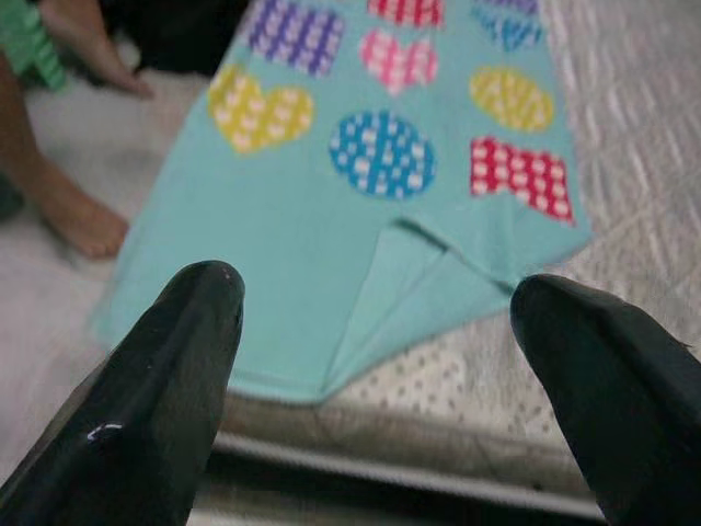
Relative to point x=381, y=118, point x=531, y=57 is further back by one hundred sixty-one millimetres.
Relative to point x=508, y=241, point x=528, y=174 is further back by seventy-five millimetres.
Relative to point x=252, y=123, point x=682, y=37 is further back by four hundred seven millimetres.
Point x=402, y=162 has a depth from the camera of five hundred nineteen millimetres.
